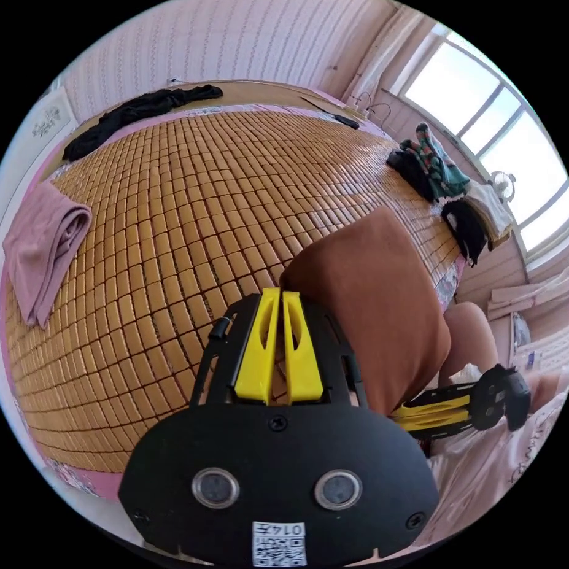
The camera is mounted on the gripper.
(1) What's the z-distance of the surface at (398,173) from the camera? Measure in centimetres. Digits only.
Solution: 55.9
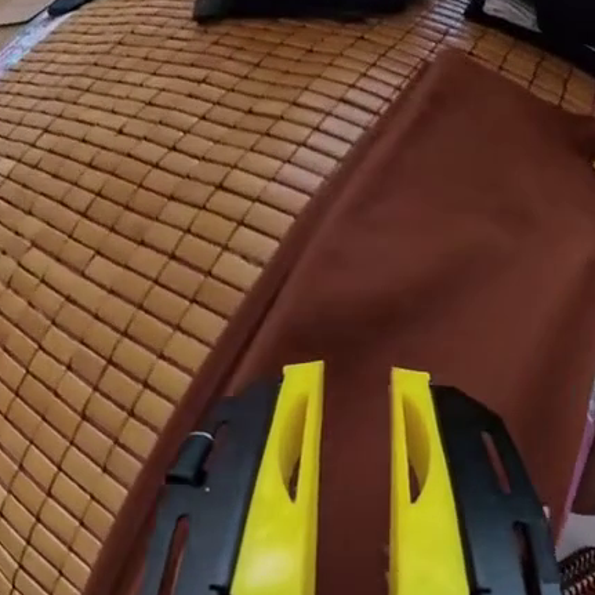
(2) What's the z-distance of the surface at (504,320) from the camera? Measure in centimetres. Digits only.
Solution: 24.6
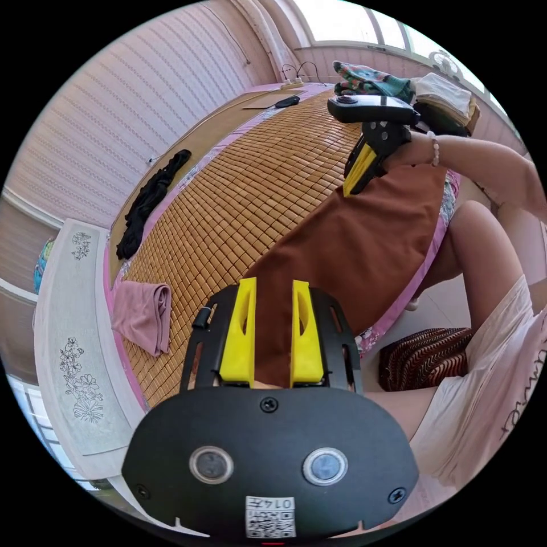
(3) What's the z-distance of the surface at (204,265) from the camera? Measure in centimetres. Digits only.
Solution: 44.8
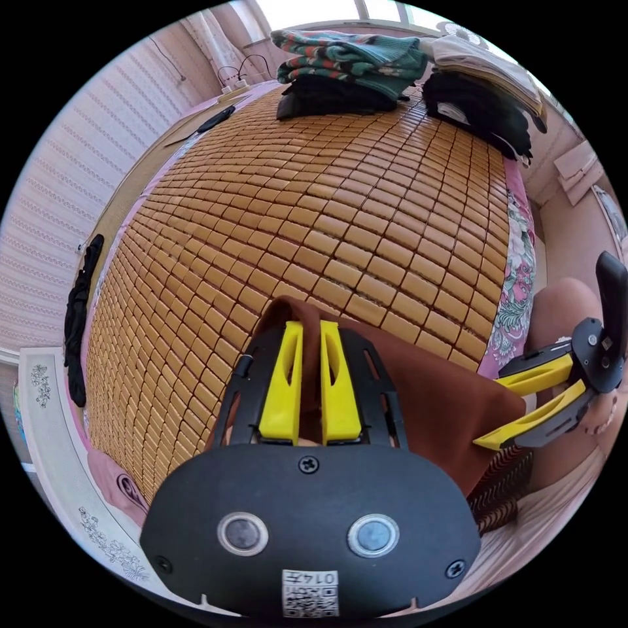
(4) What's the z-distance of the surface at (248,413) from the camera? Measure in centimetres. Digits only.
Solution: 6.4
